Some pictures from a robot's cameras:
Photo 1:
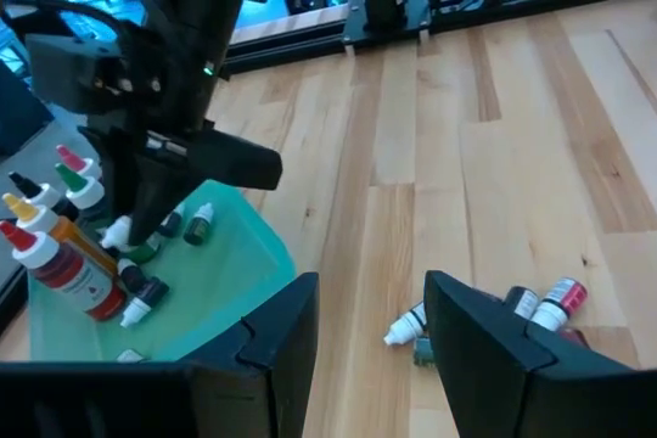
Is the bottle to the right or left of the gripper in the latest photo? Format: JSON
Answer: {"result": "left"}
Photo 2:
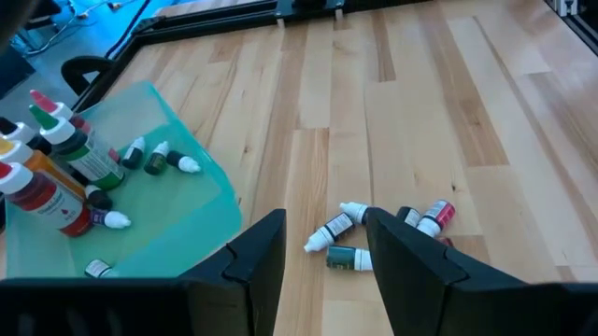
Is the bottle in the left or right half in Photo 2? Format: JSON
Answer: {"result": "left"}
